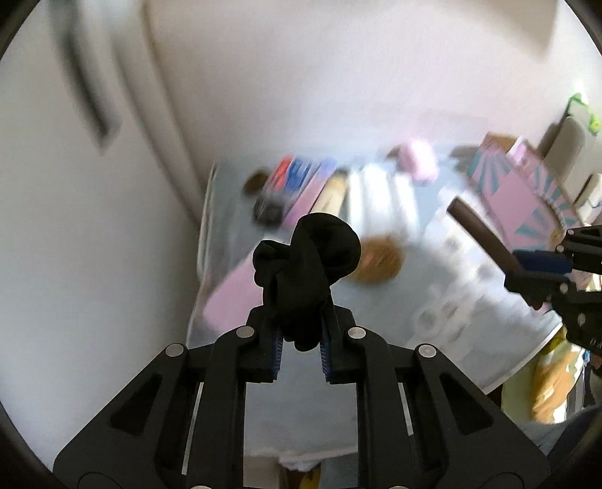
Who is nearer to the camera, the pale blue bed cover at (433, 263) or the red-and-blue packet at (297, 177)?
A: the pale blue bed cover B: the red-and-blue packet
A: the pale blue bed cover
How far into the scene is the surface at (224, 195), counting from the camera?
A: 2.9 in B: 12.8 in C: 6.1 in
B: 12.8 in
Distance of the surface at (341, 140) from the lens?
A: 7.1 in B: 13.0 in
B: 13.0 in
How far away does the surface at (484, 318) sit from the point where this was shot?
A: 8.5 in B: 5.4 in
A: 8.5 in
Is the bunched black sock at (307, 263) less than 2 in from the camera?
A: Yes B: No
B: No
